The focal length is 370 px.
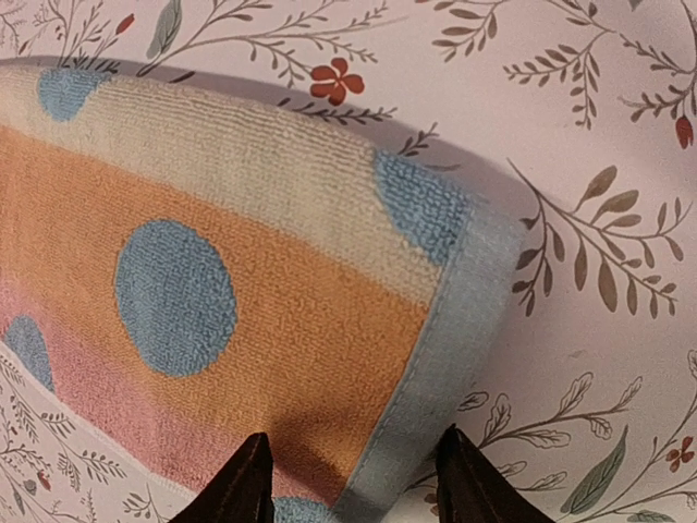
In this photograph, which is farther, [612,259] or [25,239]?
[25,239]

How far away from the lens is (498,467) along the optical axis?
9.2 centimetres

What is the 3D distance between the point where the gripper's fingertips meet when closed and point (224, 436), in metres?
0.038

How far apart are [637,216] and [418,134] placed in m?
0.066

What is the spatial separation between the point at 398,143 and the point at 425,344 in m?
0.050

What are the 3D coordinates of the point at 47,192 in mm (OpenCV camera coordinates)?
(-110, -24, 102)

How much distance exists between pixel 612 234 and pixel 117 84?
0.490ft

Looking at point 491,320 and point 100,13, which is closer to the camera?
point 491,320

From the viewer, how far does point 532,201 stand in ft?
0.285

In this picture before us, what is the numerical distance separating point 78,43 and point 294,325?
14.8cm

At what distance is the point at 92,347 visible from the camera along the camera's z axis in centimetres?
10.4

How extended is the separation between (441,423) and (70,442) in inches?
6.32

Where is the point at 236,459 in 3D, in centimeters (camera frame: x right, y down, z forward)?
(-2.6, 4.6, 7.5)

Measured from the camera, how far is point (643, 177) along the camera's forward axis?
0.080 meters

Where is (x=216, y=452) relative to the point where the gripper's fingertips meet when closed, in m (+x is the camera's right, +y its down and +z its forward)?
(-0.042, 0.006, 0.003)

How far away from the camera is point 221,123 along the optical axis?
83mm

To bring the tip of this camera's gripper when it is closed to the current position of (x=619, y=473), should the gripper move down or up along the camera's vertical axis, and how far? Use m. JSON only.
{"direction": "down", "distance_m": 0.018}

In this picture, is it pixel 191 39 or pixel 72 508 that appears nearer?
pixel 191 39

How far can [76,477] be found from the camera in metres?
0.123

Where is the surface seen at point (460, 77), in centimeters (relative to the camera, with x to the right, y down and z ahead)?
(2.9, -4.8, 8.8)

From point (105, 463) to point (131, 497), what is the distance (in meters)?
0.018

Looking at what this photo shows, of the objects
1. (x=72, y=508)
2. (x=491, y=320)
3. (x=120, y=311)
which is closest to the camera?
(x=491, y=320)

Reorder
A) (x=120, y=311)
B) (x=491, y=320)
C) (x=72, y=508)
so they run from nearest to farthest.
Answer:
(x=491, y=320), (x=120, y=311), (x=72, y=508)

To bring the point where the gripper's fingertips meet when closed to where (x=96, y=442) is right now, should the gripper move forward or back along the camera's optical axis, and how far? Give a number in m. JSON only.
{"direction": "forward", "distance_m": 0.025}

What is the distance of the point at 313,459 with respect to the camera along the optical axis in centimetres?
9.0

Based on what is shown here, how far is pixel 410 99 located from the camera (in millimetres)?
90

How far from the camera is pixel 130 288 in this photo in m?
0.098
